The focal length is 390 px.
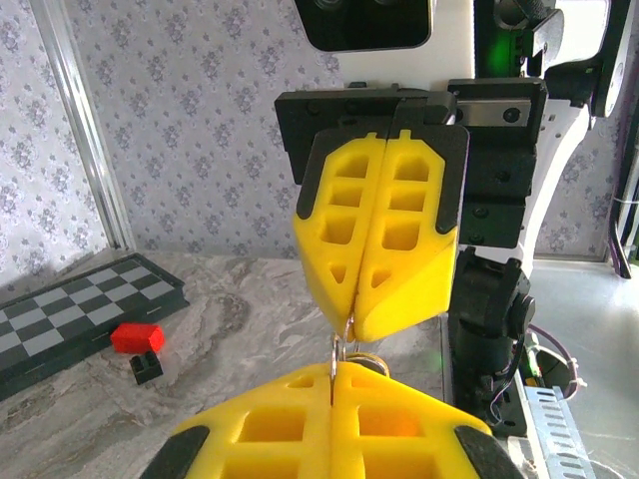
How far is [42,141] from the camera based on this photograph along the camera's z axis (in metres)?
0.749

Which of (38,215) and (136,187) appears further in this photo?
(136,187)

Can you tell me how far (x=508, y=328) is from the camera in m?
0.401

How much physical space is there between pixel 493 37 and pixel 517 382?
15.41 inches

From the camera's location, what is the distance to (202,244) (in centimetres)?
90.6

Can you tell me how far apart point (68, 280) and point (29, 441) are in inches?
11.70

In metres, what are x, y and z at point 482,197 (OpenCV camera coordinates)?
(0.066, -0.018, 0.162)

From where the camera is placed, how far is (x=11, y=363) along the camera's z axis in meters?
0.475

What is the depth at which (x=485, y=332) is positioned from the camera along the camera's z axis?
417 mm

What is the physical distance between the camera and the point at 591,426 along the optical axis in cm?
39.7

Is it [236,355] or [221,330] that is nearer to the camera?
[236,355]

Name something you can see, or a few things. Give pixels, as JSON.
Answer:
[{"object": "keyring", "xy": [335, 351]}]

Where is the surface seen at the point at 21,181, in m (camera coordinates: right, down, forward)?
(-0.558, -0.109, 0.713)

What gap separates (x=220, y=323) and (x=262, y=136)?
372 mm

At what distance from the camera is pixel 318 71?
2.256 ft

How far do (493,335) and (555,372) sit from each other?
0.413 ft

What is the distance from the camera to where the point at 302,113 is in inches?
6.09

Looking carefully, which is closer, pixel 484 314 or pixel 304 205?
pixel 304 205
